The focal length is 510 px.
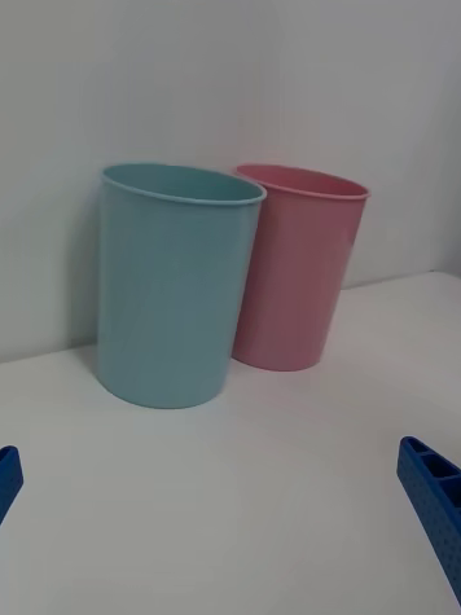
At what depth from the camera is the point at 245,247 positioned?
1.585 ft

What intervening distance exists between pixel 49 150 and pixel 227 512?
376 millimetres

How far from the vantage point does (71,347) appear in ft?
1.972

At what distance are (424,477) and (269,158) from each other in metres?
0.591

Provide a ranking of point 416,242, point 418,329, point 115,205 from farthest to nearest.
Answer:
point 416,242 → point 418,329 → point 115,205

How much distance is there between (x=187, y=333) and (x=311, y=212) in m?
0.187

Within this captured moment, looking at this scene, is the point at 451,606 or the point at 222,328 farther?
the point at 222,328

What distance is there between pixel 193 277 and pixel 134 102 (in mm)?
215

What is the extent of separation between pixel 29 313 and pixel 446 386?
506mm

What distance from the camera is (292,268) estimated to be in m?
0.566

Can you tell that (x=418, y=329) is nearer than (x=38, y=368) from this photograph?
No

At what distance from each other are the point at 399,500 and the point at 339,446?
7.7 centimetres

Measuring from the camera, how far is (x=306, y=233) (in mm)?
551

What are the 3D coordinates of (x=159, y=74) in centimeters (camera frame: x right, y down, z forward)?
(-7.5, -24.8, 54.1)

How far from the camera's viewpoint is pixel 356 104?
74.2 centimetres

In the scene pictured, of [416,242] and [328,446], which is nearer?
[328,446]

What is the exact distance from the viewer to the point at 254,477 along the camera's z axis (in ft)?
1.453

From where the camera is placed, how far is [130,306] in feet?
1.559

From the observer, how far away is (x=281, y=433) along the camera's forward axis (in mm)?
510

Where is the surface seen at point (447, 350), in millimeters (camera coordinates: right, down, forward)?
(310, 61, 735)

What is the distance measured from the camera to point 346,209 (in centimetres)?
55.1

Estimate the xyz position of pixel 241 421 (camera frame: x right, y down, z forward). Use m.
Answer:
(0.011, 0.116, 0.519)

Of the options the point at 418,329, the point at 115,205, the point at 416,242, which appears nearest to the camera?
the point at 115,205
